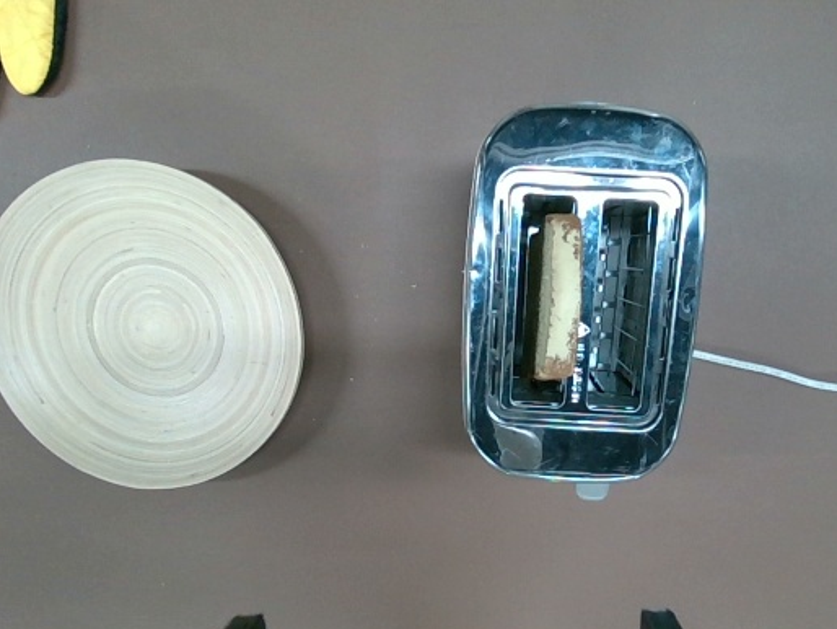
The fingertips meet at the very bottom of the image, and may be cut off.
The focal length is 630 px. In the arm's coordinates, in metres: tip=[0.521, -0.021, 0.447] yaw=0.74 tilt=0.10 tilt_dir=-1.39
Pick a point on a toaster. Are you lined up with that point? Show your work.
Toaster: at (588, 191)
Where the gripper would land: (497, 402)
Gap right in the image ≈ 0.060 m
Gap up in the image ≈ 0.137 m
Image right, in the arm's axes = (cos(yaw), sin(yaw)) = (cos(0.74), sin(0.74)) = (0.738, 0.674)
Image up, in the arm's axes = (-sin(yaw), cos(yaw)) = (-0.674, 0.738)
Move = gap right · image right + gap up · image up = 0.060 · (0.738, 0.674) + 0.137 · (-0.674, 0.738) = (-0.048, 0.142) m
Goal = tip + move = (0.521, -0.021) + (-0.048, 0.142) = (0.473, 0.121) m
Length of the move = √((-0.048)² + 0.142²) = 0.150 m
Lined up (within 0.02 m)? 0.150 ≥ 0.02, so no
